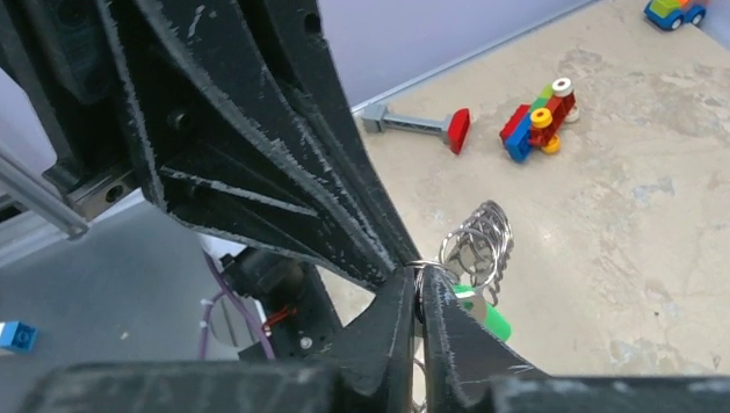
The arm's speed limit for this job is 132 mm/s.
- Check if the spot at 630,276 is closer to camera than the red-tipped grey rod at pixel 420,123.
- yes
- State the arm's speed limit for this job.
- 132 mm/s
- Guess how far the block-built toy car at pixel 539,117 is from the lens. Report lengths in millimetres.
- roughly 660 mm
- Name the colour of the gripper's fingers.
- The gripper's fingers are black.
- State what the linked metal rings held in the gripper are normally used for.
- Holding keys or tags together
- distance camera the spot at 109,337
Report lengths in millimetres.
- roughly 691 mm
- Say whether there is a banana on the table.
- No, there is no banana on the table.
